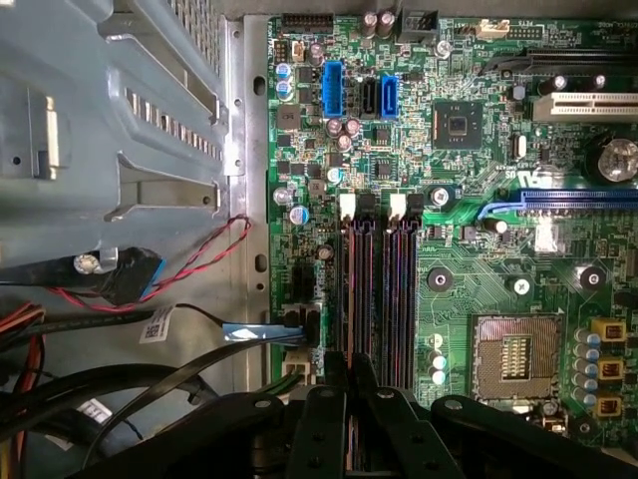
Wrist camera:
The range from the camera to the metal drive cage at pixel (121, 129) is 7.9 cm.
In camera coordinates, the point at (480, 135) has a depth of 18.0 cm.
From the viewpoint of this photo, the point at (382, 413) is 10.3 cm away.
